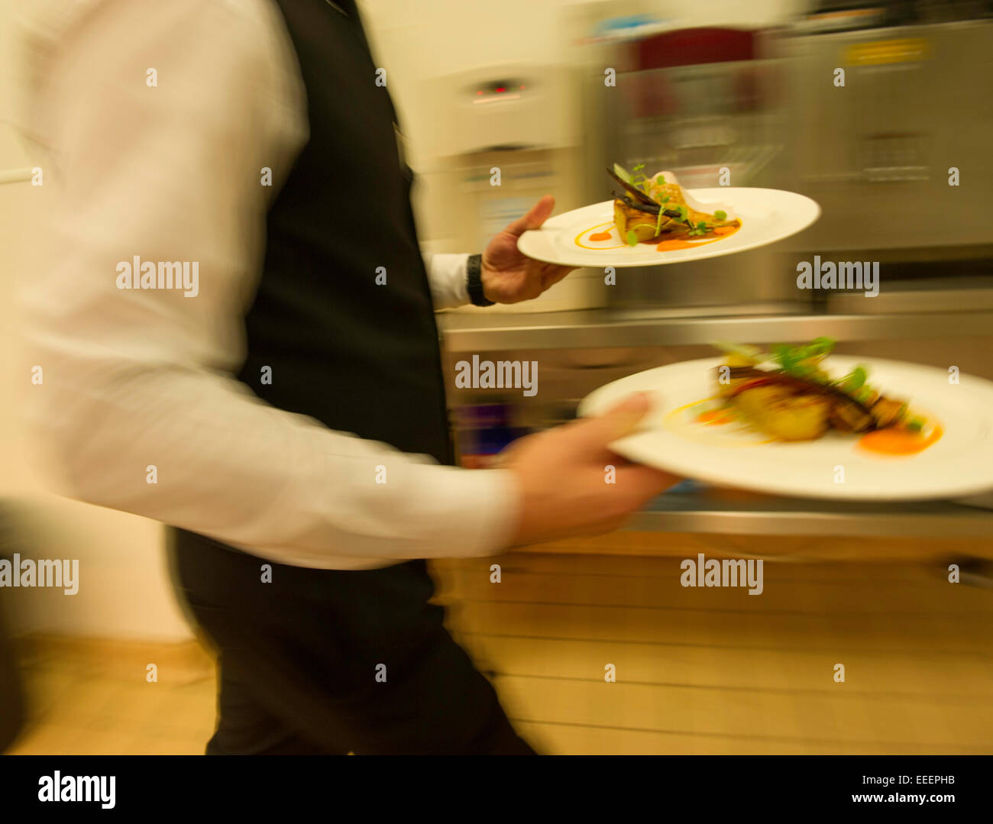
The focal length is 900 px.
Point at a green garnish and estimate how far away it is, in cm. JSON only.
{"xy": [803, 357], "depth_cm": 72.0}
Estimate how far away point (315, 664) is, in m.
0.74
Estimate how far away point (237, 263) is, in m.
0.56
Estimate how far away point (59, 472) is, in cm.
55.5
